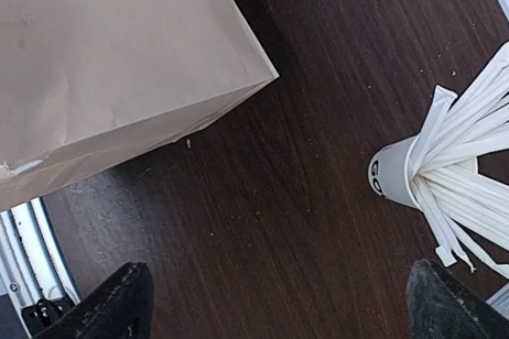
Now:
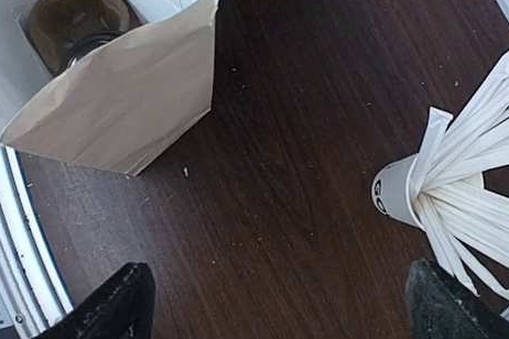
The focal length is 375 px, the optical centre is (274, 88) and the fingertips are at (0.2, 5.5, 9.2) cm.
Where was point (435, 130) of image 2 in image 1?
[438, 109]
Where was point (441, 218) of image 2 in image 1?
[436, 200]
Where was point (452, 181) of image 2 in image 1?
[447, 164]
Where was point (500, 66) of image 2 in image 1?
[501, 54]
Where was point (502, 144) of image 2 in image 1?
[499, 130]
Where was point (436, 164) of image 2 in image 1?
[435, 145]
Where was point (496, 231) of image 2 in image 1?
[489, 213]
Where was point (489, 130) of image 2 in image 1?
[487, 115]
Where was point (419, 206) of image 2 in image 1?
[415, 187]
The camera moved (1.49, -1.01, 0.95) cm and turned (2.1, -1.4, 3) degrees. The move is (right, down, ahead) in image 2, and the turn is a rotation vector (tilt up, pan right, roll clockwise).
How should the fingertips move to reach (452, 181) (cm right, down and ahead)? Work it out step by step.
Same point in image 1: (447, 164)
Lens distortion: noticeable, but triangulation still works here
Corrected for the turn = (447, 164) rotated by (-2.1, 1.4, -3) degrees = (464, 170)
Parallax in x = 464 - 452 = 12 px
Pixels from centre = 464 - 274 = 190 px
Depth = (focal length · move right - pixels from centre · move ahead) / parallax = (375 · 1.49 - 190 · 0.95) / 12 = (558.75 - 180.5) / 12 = 378.25 / 12 = 31.5 cm
Right of the camera ≈ 16.5 cm
Down from the camera ≈ 8.6 cm
From the fingertips = (right, down, depth) - fingertips = (16.5, 8.6, 31.5) - (0.2, 5.5, 9.2) = (16.3, 3.1, 22.3) cm
Between the fingers? no
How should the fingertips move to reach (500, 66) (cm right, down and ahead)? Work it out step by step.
Same point in image 1: (501, 54)
Lens distortion: too large to triangulate
Depth by eye ≈ 24.4 cm
Right of the camera ≈ 16.9 cm
Down from the camera ≈ -1.7 cm
From the fingertips = (right, down, depth) - fingertips = (16.9, -1.7, 24.4) - (0.2, 5.5, 9.2) = (16.7, -7.2, 15.2) cm
Between the fingers? no
